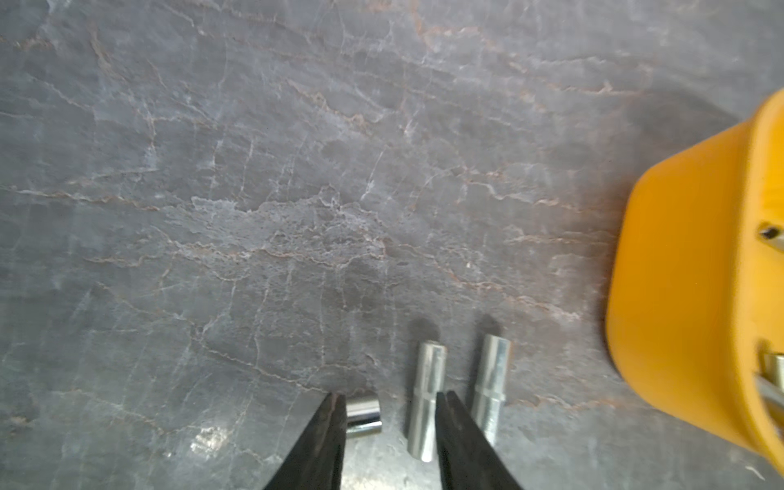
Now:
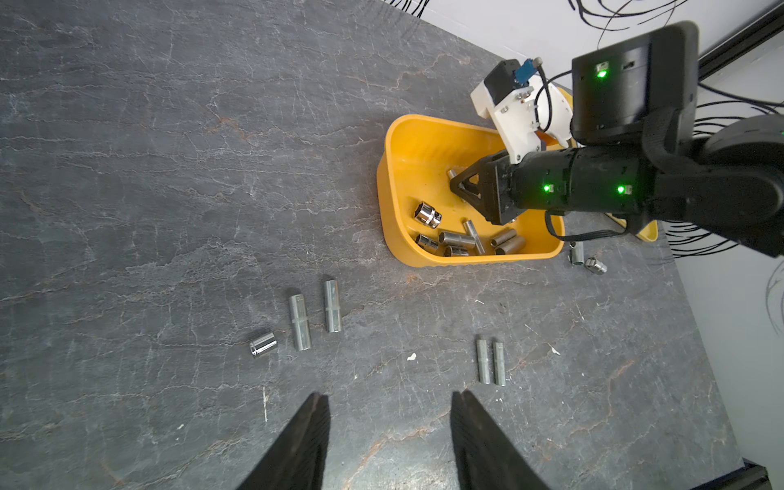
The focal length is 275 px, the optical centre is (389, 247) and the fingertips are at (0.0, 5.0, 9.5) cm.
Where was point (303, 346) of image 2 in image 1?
[423, 453]
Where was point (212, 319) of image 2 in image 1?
[290, 330]
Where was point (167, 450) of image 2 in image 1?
out of view
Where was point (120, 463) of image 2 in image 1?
out of view
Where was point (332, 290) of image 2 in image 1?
[500, 361]
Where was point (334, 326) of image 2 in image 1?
[491, 435]
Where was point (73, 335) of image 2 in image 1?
[92, 283]
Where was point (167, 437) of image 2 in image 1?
out of view
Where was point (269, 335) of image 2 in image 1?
[371, 406]
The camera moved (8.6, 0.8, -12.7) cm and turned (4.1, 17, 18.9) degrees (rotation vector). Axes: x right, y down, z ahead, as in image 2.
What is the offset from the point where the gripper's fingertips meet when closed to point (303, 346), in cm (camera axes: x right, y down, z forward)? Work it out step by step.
Same point in image 1: (423, 453)
Lens distortion: small
Without the rotation = (423, 453) rotated by (-4.1, -17, -18.9) degrees = (412, 469)
Disparity in y = 469 - 346 = 123 px
Pixels from centre = 469 - 247 = 222 px
Depth = (focal length * move down - pixels from centre * move ahead) / disparity = (275 * 0.8 - 222 * (-12.7)) / 123 = (220 - (-2819.4)) / 123 = 3039.4 / 123 = 24.7 cm
Right of the camera ~ -7.7 cm
Down from the camera ~ 8.4 cm
From the fingertips = (right, down, depth) - fingertips = (-7.7, 8.4, 24.7) - (0.0, 5.0, 9.5) = (-7.7, 3.4, 15.2) cm
Is that point where the fingertips would close? no
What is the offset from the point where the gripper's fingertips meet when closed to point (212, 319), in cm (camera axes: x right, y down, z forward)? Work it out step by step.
Same point in image 1: (290, 330)
Lens distortion: small
Without the rotation = (290, 330) rotated by (-4.1, -17, -18.9) degrees = (225, 415)
Disparity in y = 415 - 319 = 96 px
Pixels from centre = 415 - 247 = 168 px
Depth = (focal length * move down - pixels from centre * move ahead) / disparity = (275 * 0.8 - 168 * (-12.7)) / 96 = (220 - (-2133.6)) / 96 = 2353.6 / 96 = 24.5 cm
Right of the camera ~ -15.8 cm
Down from the camera ~ 6.0 cm
From the fingertips = (right, down, depth) - fingertips = (-15.8, 6.0, 24.5) - (0.0, 5.0, 9.5) = (-15.8, 1.0, 15.0) cm
Is that point where the fingertips would close? no
